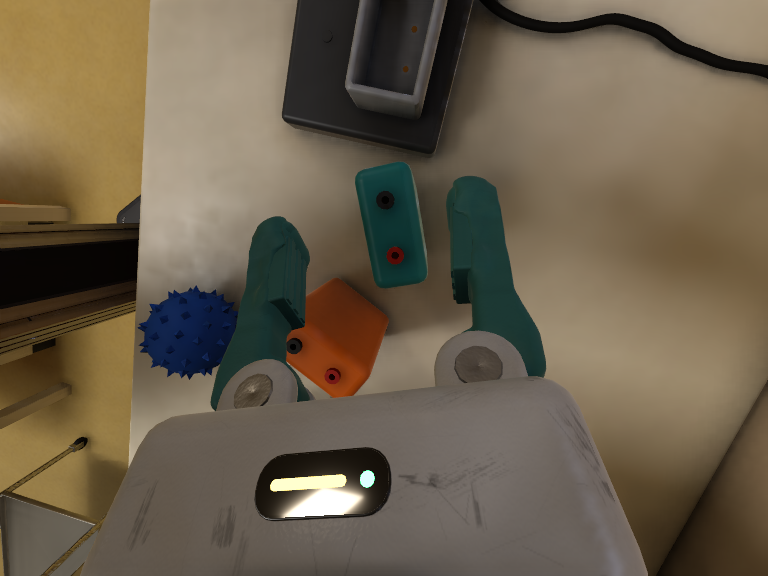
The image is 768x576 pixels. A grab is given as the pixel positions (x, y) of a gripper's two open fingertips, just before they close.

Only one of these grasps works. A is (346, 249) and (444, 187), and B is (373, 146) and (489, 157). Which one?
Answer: A

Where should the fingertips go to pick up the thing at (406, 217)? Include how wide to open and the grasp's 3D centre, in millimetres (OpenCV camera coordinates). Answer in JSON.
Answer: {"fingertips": [[353, 234], [439, 217]], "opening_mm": 52, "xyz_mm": [7, -36, 191]}

